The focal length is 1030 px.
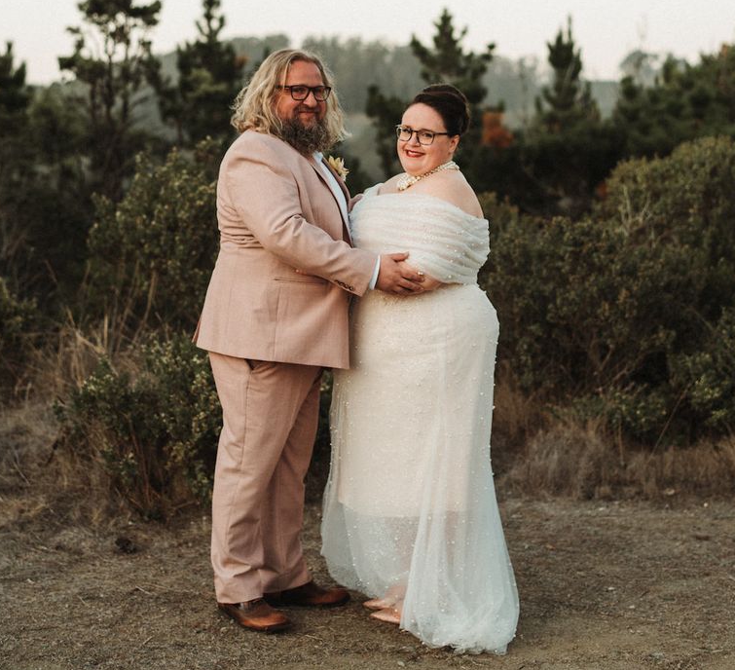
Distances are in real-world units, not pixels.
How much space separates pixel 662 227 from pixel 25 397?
5.32 metres

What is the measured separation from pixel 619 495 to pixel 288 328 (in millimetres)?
3227

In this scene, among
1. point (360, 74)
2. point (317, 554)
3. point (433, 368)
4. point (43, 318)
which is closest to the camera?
point (433, 368)

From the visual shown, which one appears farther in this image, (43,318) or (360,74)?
(360,74)

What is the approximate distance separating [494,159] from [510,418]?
8635 mm

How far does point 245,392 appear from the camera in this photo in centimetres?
405

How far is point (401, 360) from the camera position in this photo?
13.2 feet

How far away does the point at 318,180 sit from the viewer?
4.11m

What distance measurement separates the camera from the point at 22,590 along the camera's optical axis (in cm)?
466

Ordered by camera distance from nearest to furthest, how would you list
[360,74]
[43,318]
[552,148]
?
[43,318]
[552,148]
[360,74]

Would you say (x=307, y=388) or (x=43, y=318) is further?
(x=43, y=318)

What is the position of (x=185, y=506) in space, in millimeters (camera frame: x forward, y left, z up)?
(5818, 1028, -970)

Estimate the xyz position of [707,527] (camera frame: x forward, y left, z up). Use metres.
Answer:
(5.78, -1.91, -1.08)

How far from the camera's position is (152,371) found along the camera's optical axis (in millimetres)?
6385

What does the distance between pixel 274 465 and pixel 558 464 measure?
2856 mm

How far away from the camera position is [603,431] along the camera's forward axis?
6.86 metres

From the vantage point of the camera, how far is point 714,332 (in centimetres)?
712

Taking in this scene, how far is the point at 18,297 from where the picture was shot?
9.46 metres

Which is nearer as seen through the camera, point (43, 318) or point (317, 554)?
point (317, 554)

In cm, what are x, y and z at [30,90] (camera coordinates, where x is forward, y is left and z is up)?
(1386, 453, 329)

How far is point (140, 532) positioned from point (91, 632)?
1405 mm

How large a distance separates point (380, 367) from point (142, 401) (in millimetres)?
2374

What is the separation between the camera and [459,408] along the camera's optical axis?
4.02 metres
